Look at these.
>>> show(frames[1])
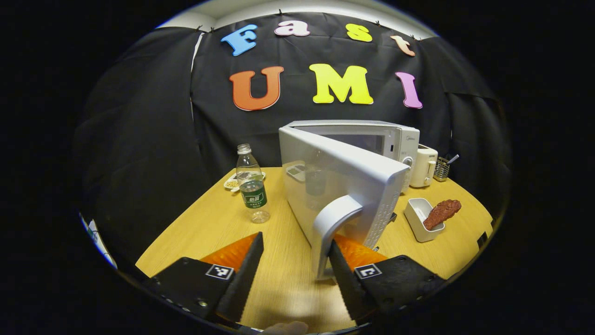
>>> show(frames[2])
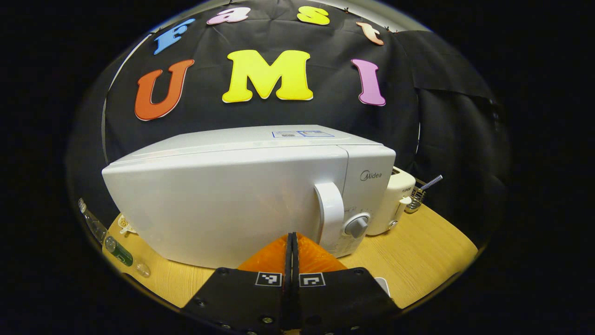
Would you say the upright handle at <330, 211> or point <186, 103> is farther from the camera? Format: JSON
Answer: {"estimate": "point <186, 103>"}
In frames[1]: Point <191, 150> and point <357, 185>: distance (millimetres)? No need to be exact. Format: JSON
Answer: {"estimate_mm": 842}
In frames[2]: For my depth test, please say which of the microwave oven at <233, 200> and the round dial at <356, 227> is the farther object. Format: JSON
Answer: {"estimate": "round dial"}
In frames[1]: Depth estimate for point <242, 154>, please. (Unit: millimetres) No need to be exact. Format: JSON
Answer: {"estimate_mm": 290}
